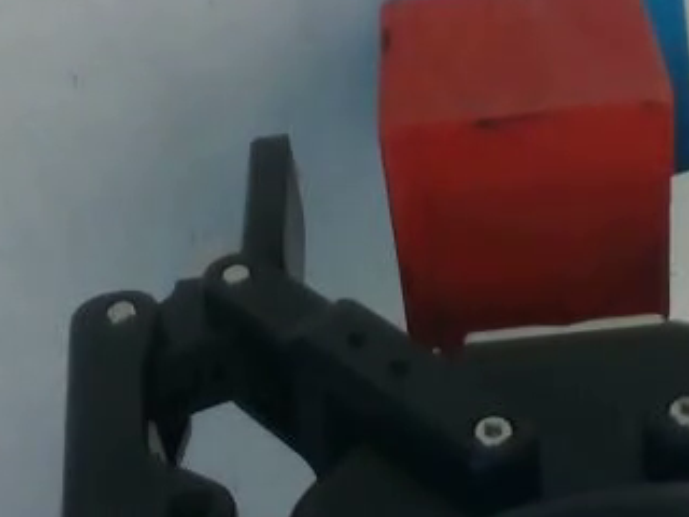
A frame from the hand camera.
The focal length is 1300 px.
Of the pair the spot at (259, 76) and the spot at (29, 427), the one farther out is the spot at (29, 427).
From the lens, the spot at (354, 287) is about 36.3 centimeters away.
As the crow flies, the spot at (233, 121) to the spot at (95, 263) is 6.0 centimeters.
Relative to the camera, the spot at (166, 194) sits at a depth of 34.6 centimeters.
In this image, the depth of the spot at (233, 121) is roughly 33.3 centimeters.
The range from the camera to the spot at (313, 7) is 31.4 centimeters.
